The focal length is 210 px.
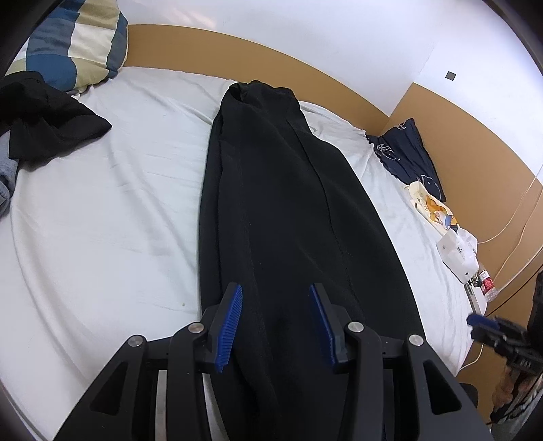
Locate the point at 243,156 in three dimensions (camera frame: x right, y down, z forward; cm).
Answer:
(-4.1, -10.4, 26.7)

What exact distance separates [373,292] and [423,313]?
0.479ft

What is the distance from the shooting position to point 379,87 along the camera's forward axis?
34.23 inches

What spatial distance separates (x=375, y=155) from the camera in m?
0.851

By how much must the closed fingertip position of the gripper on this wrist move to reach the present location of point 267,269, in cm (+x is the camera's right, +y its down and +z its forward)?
(-0.5, -0.4, 4.0)

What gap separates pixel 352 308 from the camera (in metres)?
0.169

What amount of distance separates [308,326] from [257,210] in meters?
0.123

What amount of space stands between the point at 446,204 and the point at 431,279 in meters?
0.727

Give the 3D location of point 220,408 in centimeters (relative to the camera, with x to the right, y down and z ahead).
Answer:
(-3.2, 10.6, 9.0)

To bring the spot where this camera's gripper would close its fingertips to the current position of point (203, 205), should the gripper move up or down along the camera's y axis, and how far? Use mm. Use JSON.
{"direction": "up", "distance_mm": 62}

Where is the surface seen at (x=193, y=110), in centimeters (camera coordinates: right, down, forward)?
(-16.4, -25.0, 34.7)

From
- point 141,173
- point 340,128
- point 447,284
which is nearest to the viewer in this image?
point 141,173

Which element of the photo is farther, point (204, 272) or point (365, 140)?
point (365, 140)

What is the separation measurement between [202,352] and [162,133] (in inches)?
12.37

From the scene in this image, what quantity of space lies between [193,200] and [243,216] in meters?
0.057

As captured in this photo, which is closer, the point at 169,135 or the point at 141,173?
the point at 141,173

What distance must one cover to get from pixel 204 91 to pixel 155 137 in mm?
360

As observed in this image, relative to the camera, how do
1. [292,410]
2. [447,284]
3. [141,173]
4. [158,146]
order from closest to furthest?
[292,410] < [141,173] < [158,146] < [447,284]

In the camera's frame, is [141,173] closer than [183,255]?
No

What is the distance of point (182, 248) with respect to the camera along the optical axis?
162 mm

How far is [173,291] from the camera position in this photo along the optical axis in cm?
13.5

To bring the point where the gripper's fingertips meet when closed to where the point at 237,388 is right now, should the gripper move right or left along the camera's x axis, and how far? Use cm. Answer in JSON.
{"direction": "left", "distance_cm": 2.2}

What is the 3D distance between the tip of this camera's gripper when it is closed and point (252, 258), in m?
0.047

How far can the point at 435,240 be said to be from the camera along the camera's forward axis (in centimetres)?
49.3

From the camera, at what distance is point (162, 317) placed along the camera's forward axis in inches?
4.71

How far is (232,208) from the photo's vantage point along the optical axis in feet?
0.629

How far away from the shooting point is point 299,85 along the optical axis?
0.817m
